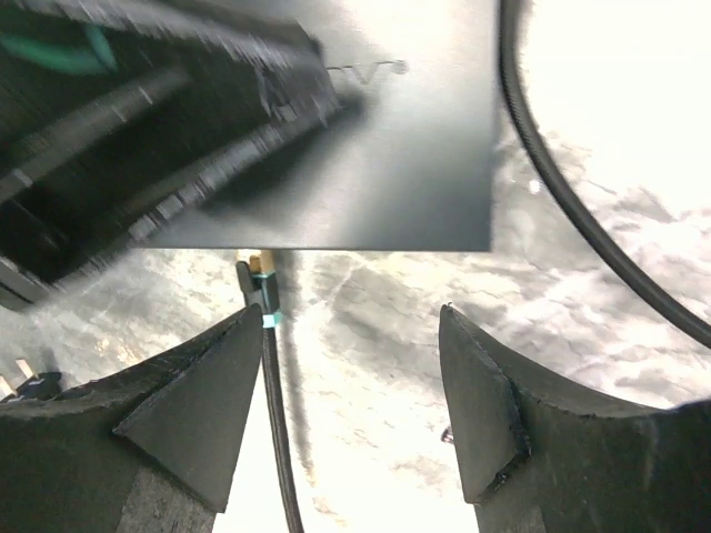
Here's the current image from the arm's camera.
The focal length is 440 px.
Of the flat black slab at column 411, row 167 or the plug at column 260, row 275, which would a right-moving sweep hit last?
The flat black slab
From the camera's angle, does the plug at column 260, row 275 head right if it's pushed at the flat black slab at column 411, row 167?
Yes
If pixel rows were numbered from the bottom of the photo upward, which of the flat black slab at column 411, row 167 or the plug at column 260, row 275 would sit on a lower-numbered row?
The plug
